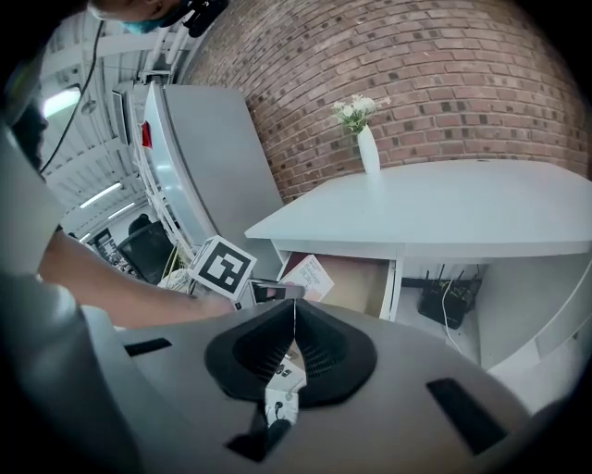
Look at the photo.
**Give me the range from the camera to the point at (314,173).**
From the lens, the point at (314,173) is about 0.773 m away.

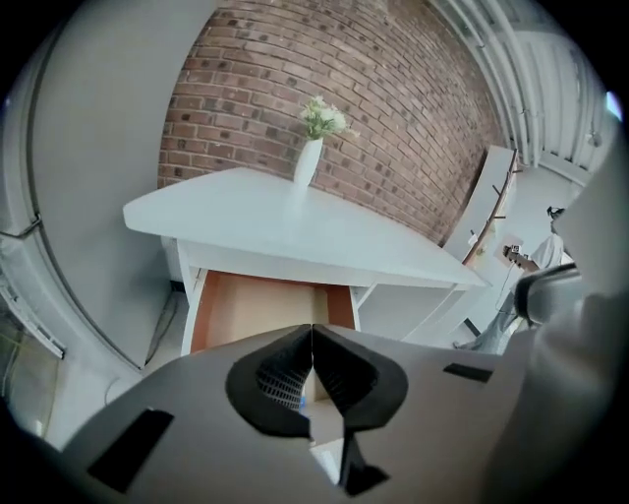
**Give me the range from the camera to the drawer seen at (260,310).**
From the lens, the drawer seen at (260,310) is about 0.296 m away.

